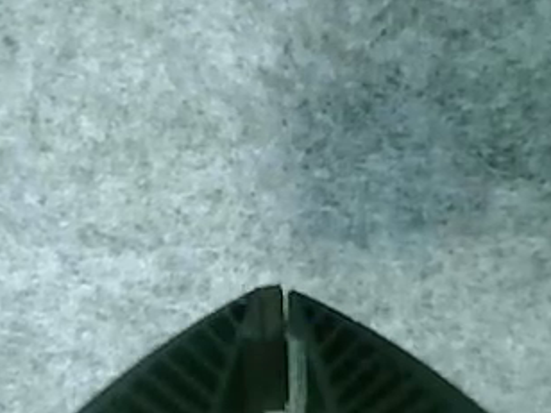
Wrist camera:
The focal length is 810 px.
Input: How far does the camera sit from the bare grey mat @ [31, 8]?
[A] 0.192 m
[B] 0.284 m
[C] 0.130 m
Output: C
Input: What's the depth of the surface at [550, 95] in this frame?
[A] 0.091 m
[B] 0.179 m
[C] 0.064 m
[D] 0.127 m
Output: D
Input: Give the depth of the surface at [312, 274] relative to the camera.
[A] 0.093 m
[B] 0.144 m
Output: B
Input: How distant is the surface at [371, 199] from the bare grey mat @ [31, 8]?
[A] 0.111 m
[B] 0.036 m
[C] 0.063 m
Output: C
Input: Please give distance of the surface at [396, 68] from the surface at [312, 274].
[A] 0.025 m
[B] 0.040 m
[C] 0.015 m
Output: B
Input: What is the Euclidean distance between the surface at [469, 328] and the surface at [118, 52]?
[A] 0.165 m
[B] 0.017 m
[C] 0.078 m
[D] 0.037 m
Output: C
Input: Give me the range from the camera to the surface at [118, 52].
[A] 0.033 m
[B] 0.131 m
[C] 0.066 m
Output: B
